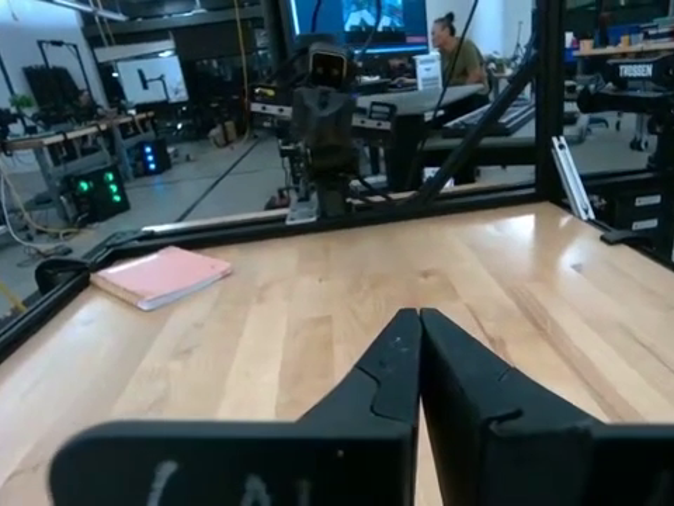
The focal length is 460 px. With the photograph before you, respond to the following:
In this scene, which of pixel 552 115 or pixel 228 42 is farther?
pixel 228 42

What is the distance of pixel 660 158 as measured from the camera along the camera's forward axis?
2.495 ft

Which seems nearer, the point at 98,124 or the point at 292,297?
the point at 292,297

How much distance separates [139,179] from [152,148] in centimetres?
41.1

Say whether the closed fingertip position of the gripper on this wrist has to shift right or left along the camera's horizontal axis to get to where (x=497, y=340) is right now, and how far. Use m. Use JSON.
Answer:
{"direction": "right", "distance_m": 0.127}

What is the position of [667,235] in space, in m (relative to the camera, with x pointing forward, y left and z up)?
(0.765, -0.593, 0.032)

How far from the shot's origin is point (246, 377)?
411 mm

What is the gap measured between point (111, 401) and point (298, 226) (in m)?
0.41

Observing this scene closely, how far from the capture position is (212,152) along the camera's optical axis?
639.8 centimetres

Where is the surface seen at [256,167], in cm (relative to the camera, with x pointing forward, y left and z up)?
(545.4, 93.7, 99.9)

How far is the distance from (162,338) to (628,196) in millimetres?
756

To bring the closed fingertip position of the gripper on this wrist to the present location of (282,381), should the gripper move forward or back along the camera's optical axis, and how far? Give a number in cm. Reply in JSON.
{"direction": "forward", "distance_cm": 28.8}

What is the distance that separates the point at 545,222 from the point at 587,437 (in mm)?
692

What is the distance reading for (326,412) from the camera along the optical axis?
61 millimetres

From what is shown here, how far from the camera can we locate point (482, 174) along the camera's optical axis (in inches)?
39.70

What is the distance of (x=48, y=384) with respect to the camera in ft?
1.47

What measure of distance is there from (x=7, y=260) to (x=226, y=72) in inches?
127.18

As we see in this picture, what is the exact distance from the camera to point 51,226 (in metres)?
4.27

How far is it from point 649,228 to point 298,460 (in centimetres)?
91.8

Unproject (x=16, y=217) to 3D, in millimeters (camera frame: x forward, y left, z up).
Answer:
(4220, 2817, 315)

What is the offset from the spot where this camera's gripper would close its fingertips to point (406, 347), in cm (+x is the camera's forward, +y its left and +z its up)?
(-2.7, 0.7, 0.3)

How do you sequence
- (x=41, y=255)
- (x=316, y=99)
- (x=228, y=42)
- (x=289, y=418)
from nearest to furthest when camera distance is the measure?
1. (x=289, y=418)
2. (x=316, y=99)
3. (x=41, y=255)
4. (x=228, y=42)

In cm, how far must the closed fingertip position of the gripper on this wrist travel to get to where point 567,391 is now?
28.1

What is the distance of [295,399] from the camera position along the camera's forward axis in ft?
1.22

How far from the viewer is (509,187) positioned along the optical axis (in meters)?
0.79

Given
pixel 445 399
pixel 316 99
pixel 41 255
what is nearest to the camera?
pixel 445 399

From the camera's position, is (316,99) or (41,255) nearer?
(316,99)
